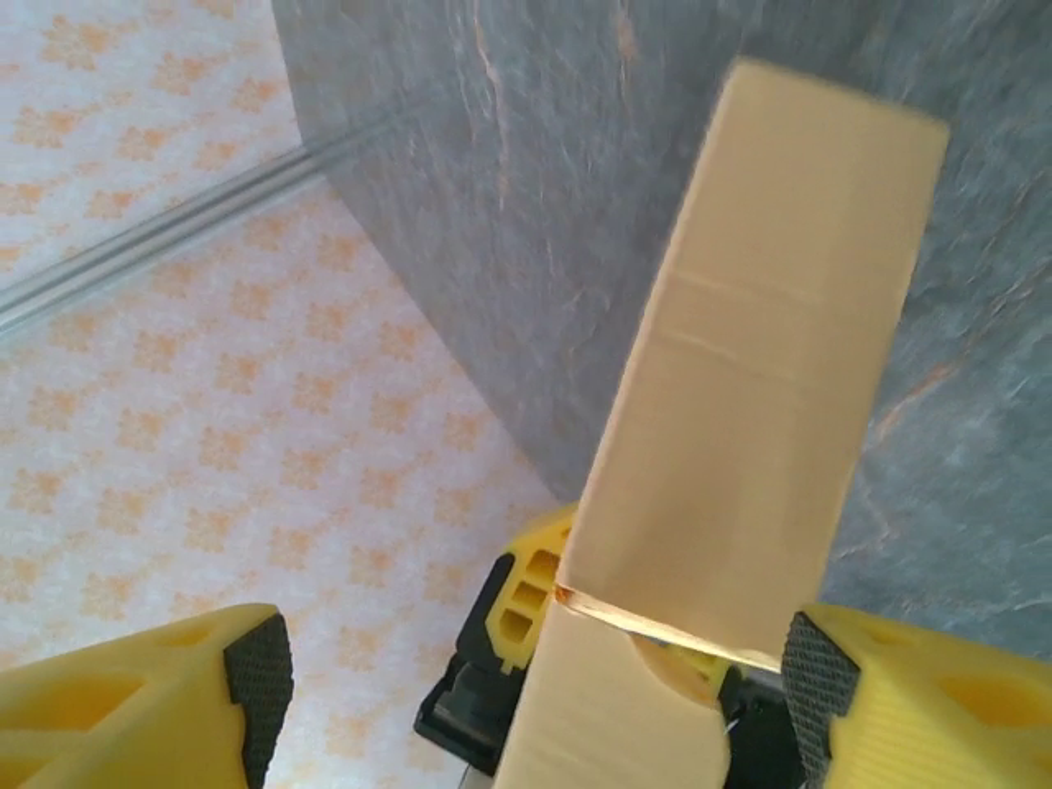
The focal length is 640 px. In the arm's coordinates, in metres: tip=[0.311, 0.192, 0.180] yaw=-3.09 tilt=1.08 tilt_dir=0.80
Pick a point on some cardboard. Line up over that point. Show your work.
Cardboard: at (725, 467)
Where the gripper would land: (822, 405)
Offset right in the picture ≈ -0.002 m
Offset up in the picture ≈ -0.007 m
Picture right, in the arm's axes = (cos(yaw), sin(yaw)) = (cos(-3.09), sin(-3.09)) = (-0.999, -0.052)
Picture up, in the arm's axes = (-sin(yaw), cos(yaw)) = (0.052, -0.999)
Move = offset right × picture right + offset up × picture up = -0.002 × (-0.999, -0.052) + (-0.007) × (0.052, -0.999) = (0.002, 0.007) m
New position = tip + move = (0.311, 0.192) + (0.002, 0.007) = (0.313, 0.199) m
Length of the move = √(0.002² + 0.007²) = 0.007 m
Lined up to begin with (within 0.02 m)? 0.007 < 0.02, so yes
